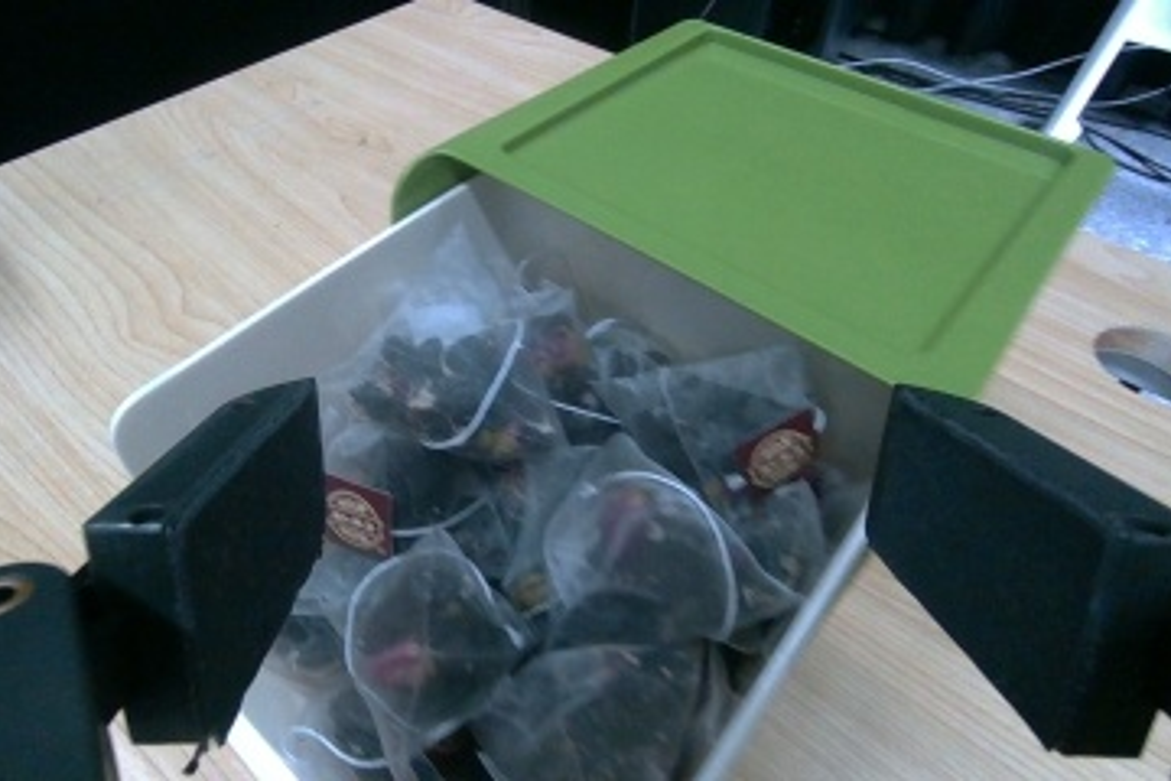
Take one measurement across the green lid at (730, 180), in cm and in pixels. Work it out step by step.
Actual size: about 13.7 cm
Edge pixels: (516, 109), (1038, 283)
Size in pixels = sqrt((1038 - 516)^2 + (283 - 109)^2) = 550 px
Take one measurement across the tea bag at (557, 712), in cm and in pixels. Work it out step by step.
Actual size: about 4.1 cm
Edge pixels: (486, 712), (691, 712)
Size in pixels = 691 - 486 = 205 px
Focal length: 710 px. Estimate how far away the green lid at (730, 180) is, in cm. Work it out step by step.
Depth = focal length * actual size / size in pixels = 710 * 13.7 / 550 = 17.7 cm
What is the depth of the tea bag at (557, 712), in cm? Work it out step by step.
Depth = focal length * actual size / size in pixels = 710 * 4.1 / 205 = 14.2 cm
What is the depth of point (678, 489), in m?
0.14
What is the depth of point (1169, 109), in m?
1.52
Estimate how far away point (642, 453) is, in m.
0.17
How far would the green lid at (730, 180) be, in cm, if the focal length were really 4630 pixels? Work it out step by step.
Depth = focal length * actual size / size in pixels = 4630 * 13.7 / 550 = 115.3 cm
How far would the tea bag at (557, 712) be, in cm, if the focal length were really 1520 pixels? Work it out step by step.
Depth = focal length * actual size / size in pixels = 1520 * 4.1 / 205 = 30.4 cm
